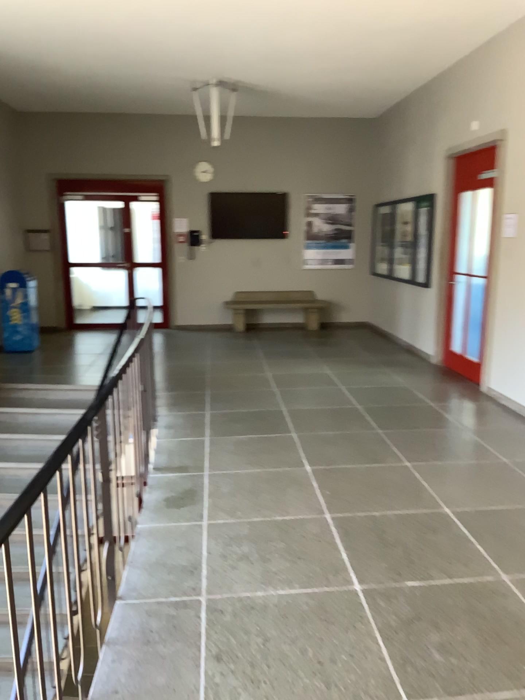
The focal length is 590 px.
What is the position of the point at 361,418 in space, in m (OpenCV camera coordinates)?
(0.83, 0.63, 4.88)

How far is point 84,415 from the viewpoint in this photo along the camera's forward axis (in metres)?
2.23

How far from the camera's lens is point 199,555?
2877 millimetres

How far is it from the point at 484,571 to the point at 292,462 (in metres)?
1.54

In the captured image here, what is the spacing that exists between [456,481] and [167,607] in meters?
2.04

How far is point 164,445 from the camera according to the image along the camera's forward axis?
4273mm

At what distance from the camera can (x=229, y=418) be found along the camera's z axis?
4887 mm

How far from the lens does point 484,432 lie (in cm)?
459

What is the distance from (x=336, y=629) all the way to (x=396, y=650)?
25cm

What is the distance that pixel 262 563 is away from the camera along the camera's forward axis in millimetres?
2801

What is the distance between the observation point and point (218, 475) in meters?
3.79

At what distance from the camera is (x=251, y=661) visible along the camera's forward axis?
7.09 feet

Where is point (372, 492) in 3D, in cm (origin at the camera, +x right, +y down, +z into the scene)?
(67, 91, 354)

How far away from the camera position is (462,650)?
7.26 ft

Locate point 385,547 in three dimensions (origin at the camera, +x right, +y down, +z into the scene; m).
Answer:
(0.62, 1.03, 2.94)

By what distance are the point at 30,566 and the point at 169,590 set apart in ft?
3.45

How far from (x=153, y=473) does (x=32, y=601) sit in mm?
2144
